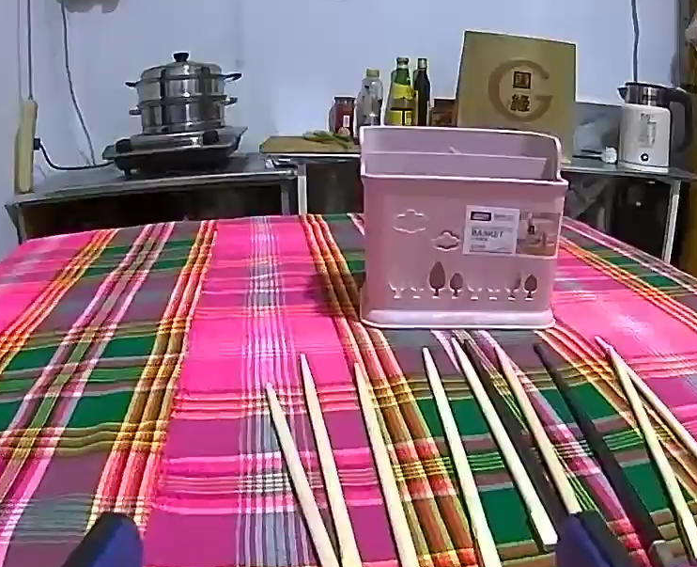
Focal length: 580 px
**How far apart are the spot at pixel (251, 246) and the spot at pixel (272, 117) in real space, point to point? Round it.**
119 cm

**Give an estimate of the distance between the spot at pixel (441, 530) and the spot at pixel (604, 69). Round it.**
187 cm

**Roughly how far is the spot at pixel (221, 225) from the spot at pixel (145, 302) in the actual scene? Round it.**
27 cm

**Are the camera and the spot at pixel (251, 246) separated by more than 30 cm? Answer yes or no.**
yes

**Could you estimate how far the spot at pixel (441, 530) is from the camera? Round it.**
22 cm

